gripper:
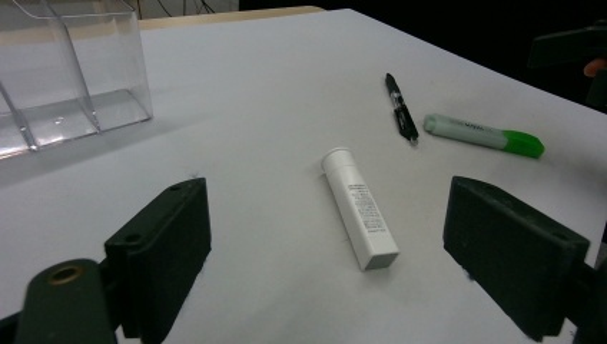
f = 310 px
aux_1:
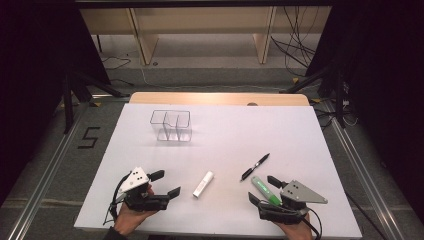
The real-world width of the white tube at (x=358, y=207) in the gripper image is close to 24 mm.
